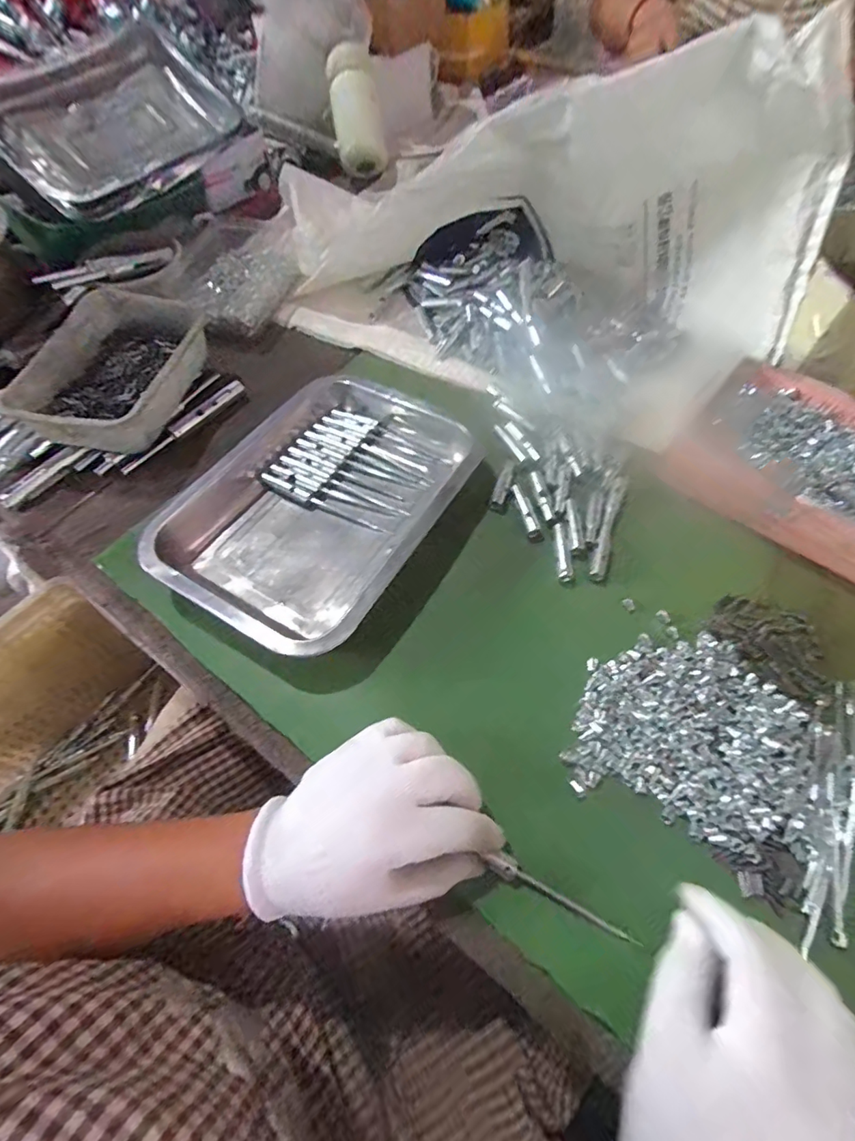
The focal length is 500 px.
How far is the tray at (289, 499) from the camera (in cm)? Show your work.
Edges: (391, 388), (218, 619)
Actual size ≈ 24.0 cm
Size in pixels = sqrt((391 - 218)^2 + (619 - 388)^2) = 289 px
Distance from the camera = focal length * actual size / size in pixels = 500 * 24.0 / 289 = 41.5 cm
